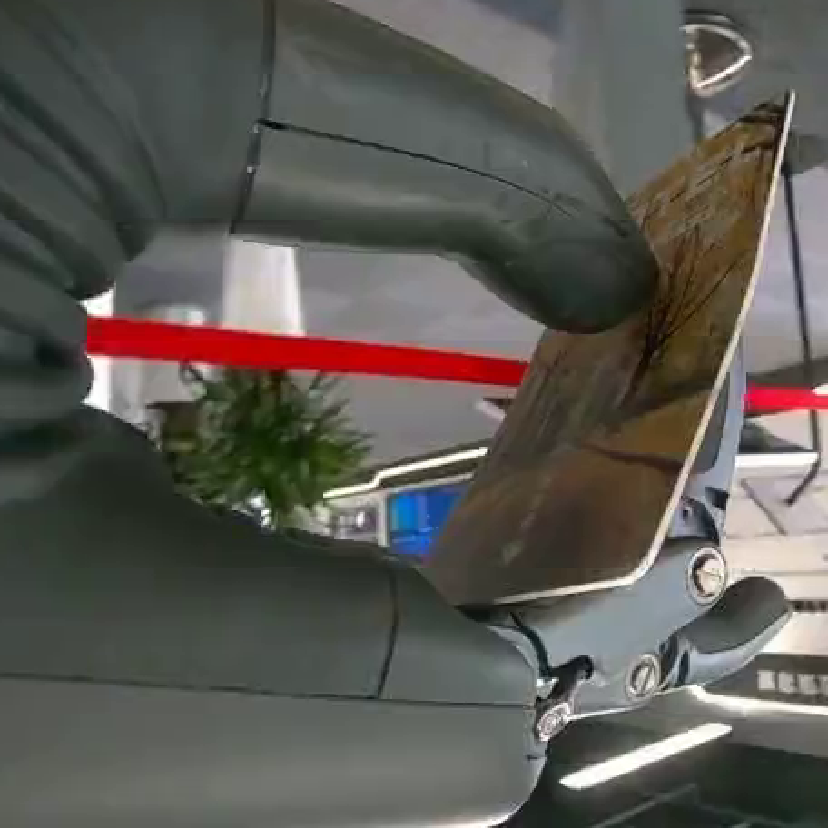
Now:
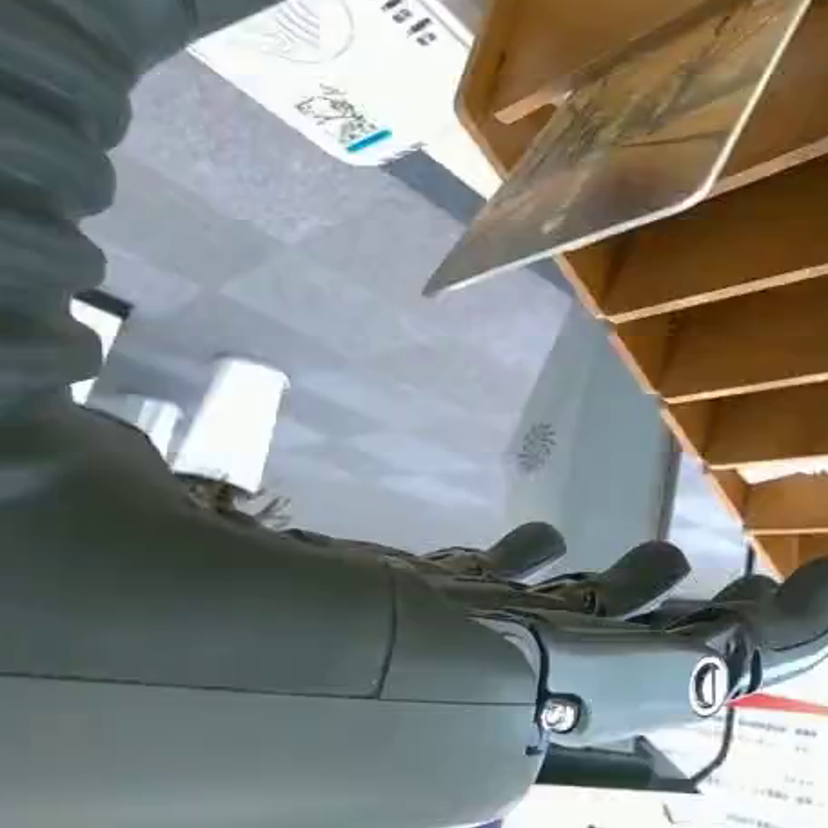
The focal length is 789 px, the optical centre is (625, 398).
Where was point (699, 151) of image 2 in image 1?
moved
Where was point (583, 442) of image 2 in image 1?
[614, 142]
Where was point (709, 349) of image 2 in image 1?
out of view
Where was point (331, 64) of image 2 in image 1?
out of view
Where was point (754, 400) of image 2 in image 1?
out of view
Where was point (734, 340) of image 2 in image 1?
out of view
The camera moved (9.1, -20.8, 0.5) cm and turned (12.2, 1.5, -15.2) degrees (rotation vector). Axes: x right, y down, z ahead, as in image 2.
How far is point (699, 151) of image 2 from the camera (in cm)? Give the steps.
In image 1: it moved, so can't triangulate
Depth ≈ 9.2 cm
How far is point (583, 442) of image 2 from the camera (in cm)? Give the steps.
In image 1: (614, 142)
Lens distortion: small
With the camera's turn undone = (614, 142) rotated by (-12.2, -1.5, 15.2) degrees = (637, 319)
Parallax in y = 319 − 442 = -123 px
Pixels from centre = 319 − 398 = -79 px
Depth = (focal length × move down − pixels from centre × move ahead) ÷ parallax = (789 × (-20.8) − (-79) × 0.5) ÷ (-123) = (-16411.2 − (-39.5)) ÷ (-123) = -16371.7 ÷ (-123) = 133.1 cm
